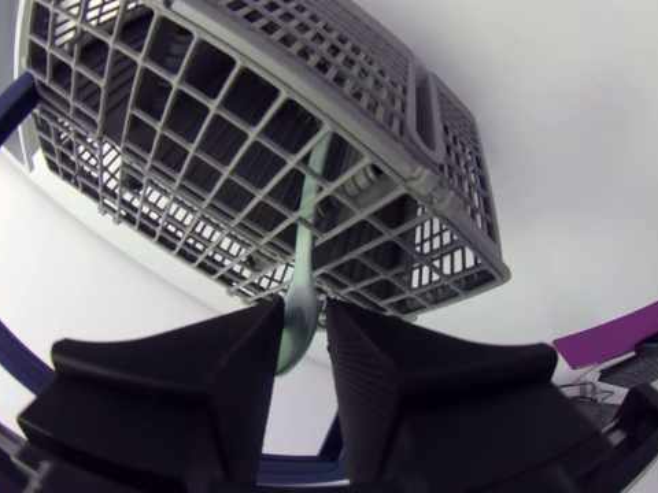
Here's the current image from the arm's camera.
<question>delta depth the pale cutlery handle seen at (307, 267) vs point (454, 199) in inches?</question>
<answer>0.9</answer>
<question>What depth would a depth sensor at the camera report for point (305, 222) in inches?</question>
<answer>4.4</answer>
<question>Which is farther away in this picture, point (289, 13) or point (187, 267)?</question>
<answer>point (187, 267)</answer>
